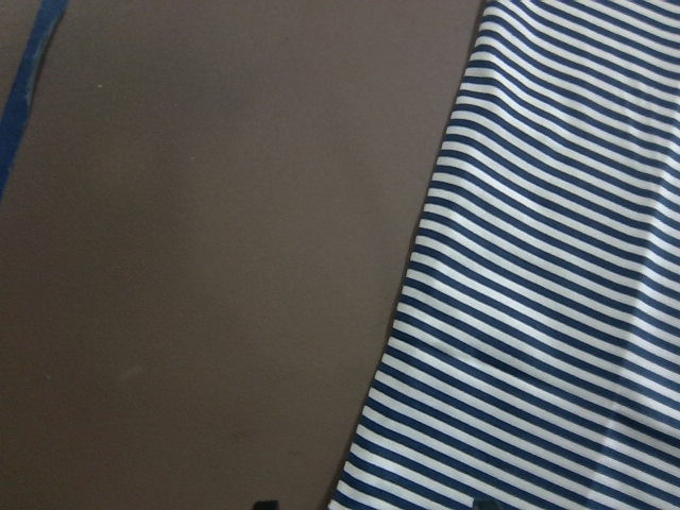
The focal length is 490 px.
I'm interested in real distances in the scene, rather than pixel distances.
How much distance lies between the point at column 659, row 464 and the point at column 223, row 97, point to point? 20.7 cm
The point at column 388, row 462 from the point at column 96, row 133, distance? 15.9 cm
distance from camera to the point at column 223, row 97? 18.8 cm
How far away does the point at column 388, row 462 sit from the point where this was shot? 16.9 cm
